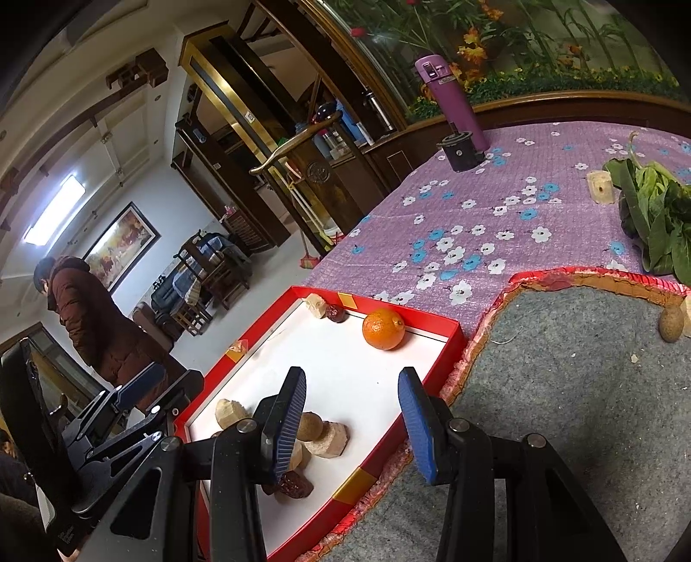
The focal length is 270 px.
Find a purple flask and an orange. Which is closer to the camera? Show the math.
Purple flask: pixel (449, 99), depth ≈ 37.1 cm
Orange: pixel (383, 329), depth ≈ 21.1 cm
Depths: 21.1 < 37.1
Closer to the camera: orange
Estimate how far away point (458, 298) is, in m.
0.23
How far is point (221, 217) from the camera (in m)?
4.44
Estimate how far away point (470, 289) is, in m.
0.23
